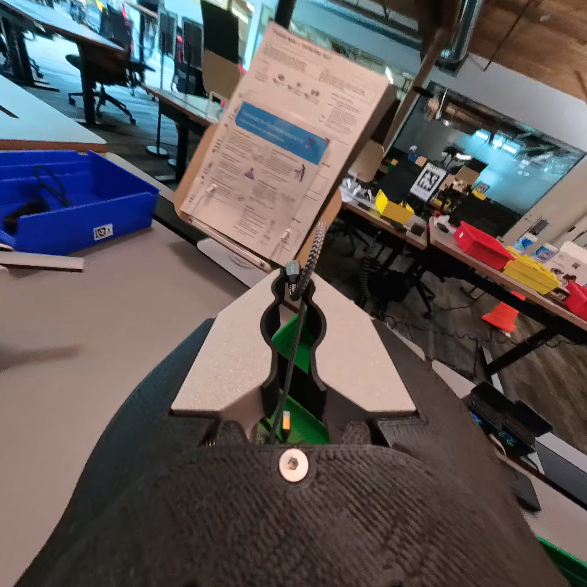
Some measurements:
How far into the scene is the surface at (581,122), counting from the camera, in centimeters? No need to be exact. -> It's 483 cm away.
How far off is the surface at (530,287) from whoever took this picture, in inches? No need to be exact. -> The camera is 59 in from the surface at (530,287).
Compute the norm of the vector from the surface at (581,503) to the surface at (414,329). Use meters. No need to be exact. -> Somewhere around 1.68 m.
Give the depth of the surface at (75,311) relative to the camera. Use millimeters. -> Somewhere near 406 mm.
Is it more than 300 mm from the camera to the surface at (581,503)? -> Yes.
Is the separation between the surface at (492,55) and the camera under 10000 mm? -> Yes.
